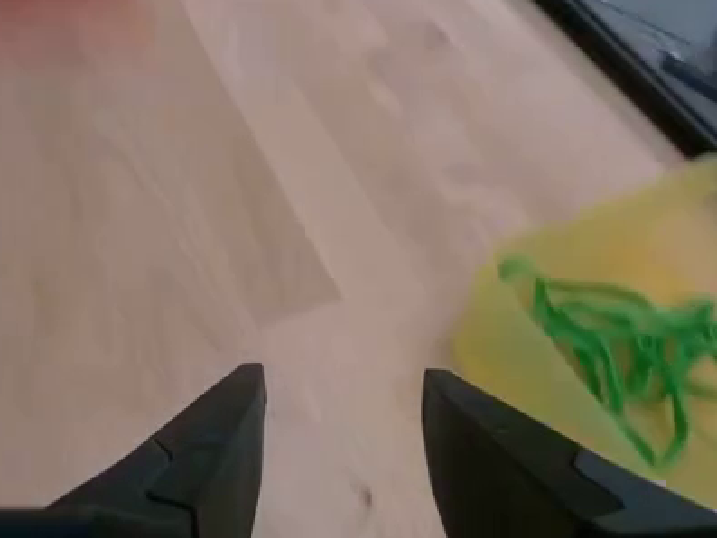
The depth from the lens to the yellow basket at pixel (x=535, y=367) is 24.5 cm.
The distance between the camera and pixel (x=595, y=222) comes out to 29.5 cm.
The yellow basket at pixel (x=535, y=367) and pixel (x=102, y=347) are 18.6 cm apart.
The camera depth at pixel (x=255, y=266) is 29.7 cm.
